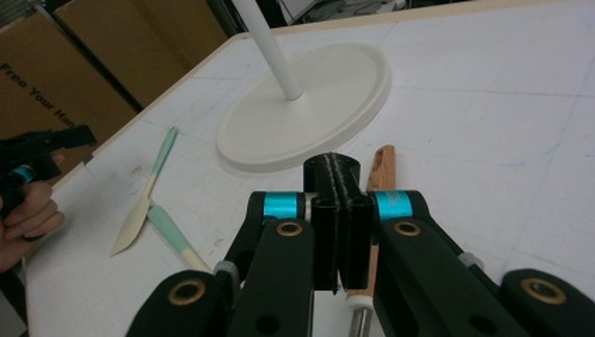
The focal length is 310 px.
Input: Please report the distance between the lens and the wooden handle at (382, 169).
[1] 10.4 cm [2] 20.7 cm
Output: 2
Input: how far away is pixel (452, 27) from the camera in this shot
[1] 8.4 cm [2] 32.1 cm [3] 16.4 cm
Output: 2
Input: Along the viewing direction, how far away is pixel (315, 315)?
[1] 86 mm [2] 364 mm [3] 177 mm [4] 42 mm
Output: 3
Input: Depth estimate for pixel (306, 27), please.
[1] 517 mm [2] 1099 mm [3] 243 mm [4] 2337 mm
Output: 1
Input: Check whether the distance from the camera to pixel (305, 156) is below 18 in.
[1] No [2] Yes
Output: 2
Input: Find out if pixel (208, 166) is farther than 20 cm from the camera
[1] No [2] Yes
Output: 2
